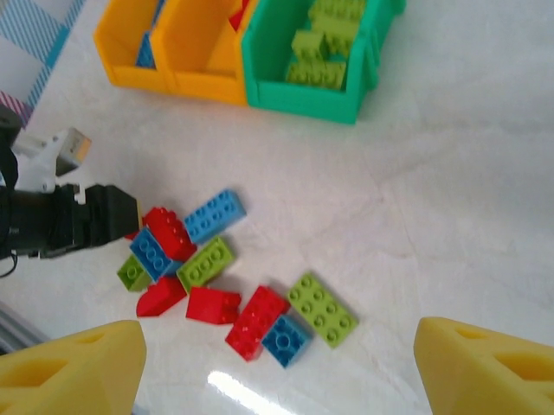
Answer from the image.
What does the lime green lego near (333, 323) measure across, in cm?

3.2 cm

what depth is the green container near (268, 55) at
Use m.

0.354 m

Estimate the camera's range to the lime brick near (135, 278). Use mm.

382 mm

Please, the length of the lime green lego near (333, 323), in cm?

6.3 cm

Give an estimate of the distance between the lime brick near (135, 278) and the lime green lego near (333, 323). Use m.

0.227 m

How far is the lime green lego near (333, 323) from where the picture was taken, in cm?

29.3 cm

